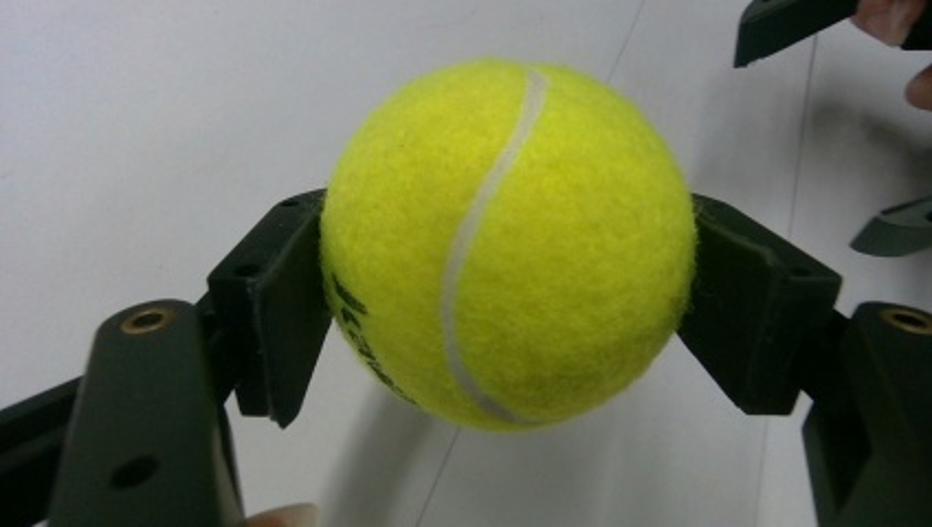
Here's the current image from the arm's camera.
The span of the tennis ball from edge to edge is 5 cm.
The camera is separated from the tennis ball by 6 cm.
